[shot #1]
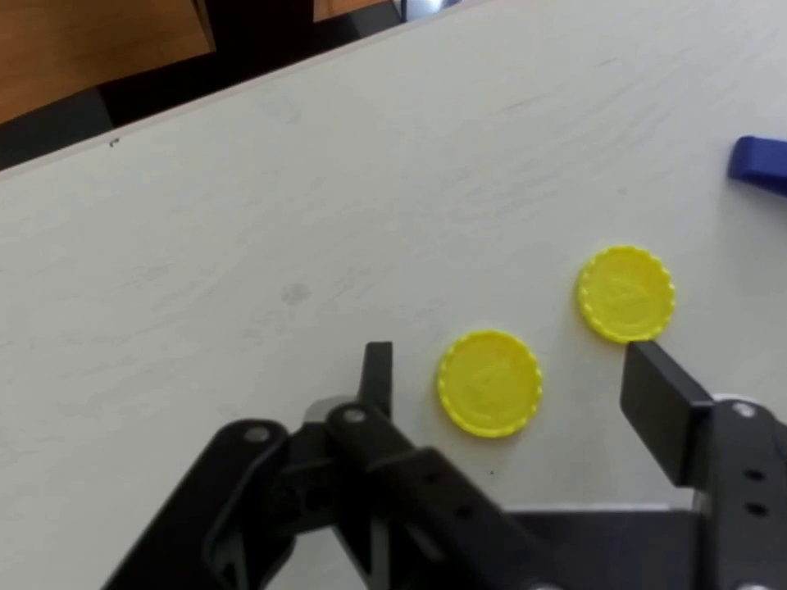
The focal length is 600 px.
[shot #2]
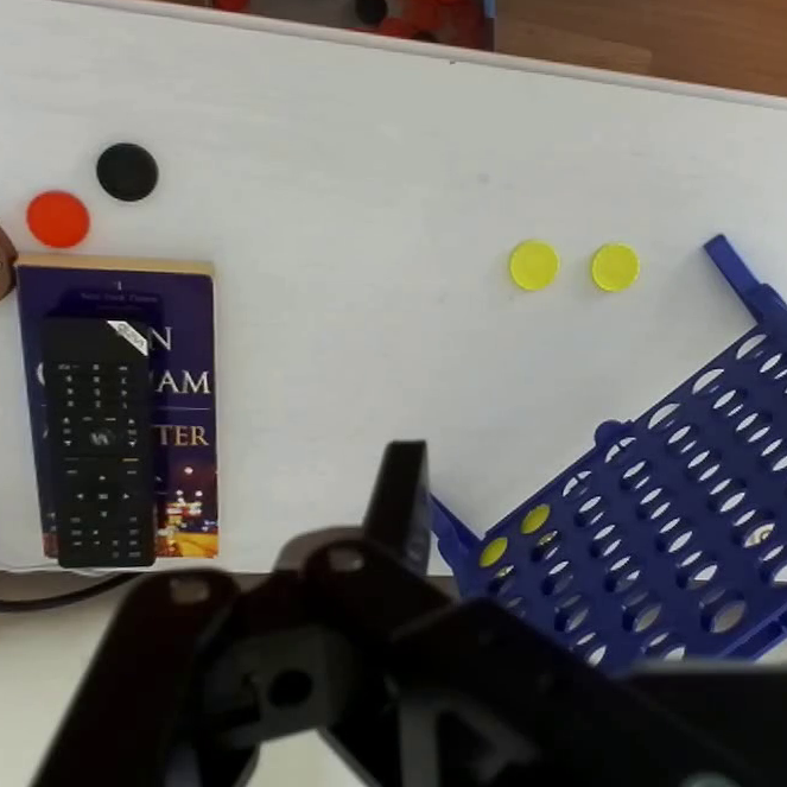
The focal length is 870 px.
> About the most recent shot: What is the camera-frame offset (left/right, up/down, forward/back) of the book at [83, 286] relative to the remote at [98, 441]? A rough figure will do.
3 mm to the left / 93 mm up / 14 mm back
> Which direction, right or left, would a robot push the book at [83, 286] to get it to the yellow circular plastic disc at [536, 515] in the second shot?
Right
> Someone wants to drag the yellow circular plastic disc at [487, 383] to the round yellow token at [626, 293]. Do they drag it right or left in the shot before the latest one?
Right
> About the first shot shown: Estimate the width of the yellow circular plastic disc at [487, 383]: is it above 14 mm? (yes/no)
Yes
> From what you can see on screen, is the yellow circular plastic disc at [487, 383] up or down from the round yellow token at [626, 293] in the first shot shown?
Down
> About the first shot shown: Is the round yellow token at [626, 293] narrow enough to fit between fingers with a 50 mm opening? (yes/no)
Yes
